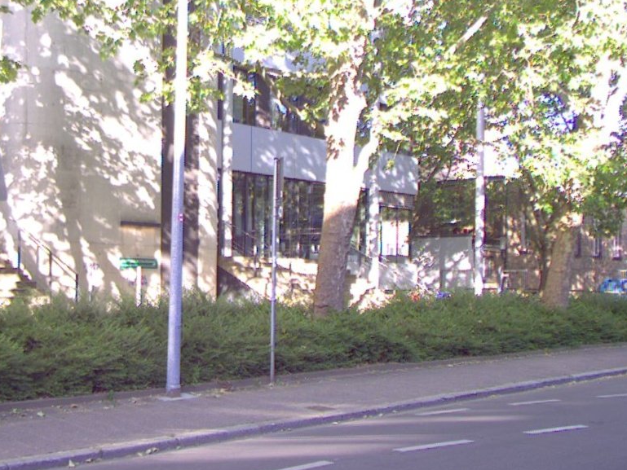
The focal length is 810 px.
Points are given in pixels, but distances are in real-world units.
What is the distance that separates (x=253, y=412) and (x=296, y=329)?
3.71m

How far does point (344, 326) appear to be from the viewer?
45.2 ft

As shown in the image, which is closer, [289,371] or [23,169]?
[289,371]

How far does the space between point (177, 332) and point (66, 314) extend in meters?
1.76

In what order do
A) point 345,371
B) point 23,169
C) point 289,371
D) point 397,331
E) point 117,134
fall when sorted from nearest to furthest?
1. point 289,371
2. point 345,371
3. point 397,331
4. point 23,169
5. point 117,134

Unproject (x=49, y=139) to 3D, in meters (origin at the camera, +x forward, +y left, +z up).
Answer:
(18.40, 6.18, 2.19)

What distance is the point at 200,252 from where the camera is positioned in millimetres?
21869

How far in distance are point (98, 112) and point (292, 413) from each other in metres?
12.0

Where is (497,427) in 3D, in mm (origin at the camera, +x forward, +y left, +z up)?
(9337, -1972, -2042)

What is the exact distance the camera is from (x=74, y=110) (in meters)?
18.8

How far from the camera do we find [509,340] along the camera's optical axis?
17.8 meters

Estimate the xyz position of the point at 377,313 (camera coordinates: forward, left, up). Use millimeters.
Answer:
(14900, -1084, -1354)

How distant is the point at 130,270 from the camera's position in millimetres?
19903

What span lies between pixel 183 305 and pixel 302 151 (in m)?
22.8

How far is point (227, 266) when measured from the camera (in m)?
23.4

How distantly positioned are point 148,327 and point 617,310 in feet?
53.4

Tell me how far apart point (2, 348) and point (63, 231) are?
9.93 meters

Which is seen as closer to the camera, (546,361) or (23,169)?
(546,361)

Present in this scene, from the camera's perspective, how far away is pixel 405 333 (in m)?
15.8

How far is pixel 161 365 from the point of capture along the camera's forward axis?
10554mm

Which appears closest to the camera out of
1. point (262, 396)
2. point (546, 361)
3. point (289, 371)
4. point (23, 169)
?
point (262, 396)

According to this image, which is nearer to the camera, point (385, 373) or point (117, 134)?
point (385, 373)

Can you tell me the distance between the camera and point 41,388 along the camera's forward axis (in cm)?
910
